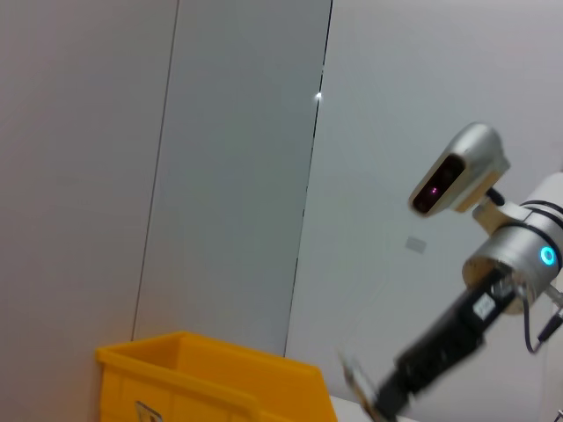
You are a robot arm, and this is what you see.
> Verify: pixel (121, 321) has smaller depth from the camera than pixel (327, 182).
yes
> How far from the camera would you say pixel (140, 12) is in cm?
53.3
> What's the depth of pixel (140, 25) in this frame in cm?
53.5
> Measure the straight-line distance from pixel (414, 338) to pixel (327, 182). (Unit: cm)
29.6
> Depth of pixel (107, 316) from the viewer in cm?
54.2
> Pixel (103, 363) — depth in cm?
53.6
